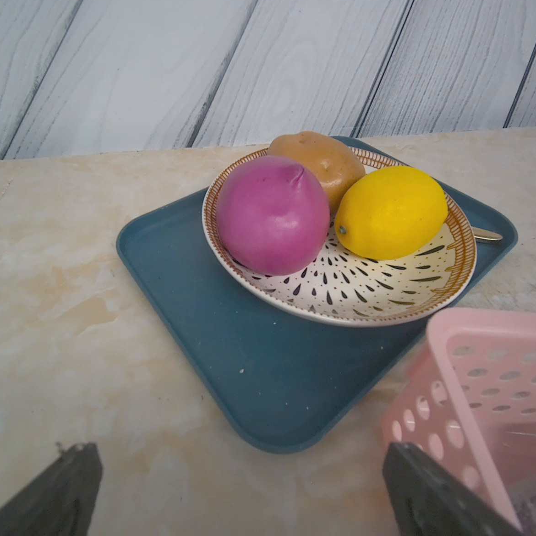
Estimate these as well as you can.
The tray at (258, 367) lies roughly 102 millimeters from the fingertips.
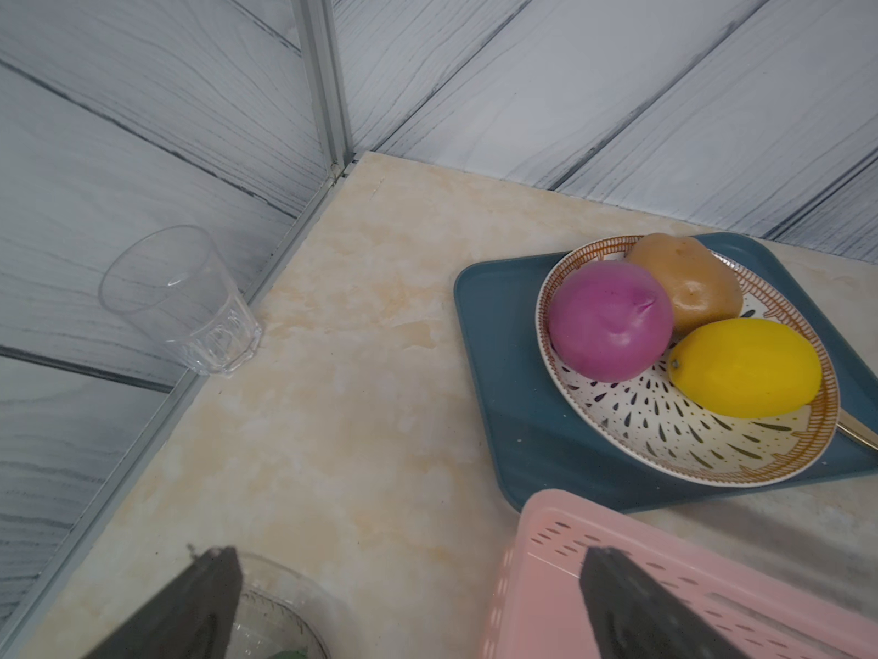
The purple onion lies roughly 217 millimeters from the fingertips.
